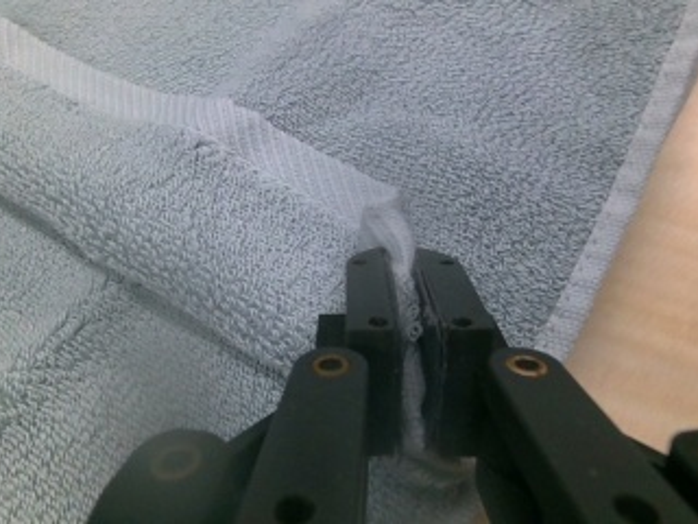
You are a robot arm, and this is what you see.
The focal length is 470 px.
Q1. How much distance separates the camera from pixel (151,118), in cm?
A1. 16.0

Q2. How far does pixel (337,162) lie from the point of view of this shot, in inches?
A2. 5.2

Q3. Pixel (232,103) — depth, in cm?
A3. 15.8

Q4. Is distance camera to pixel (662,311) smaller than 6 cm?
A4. No.

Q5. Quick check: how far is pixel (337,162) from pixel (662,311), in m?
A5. 0.090

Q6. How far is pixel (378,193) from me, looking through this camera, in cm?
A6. 12.0

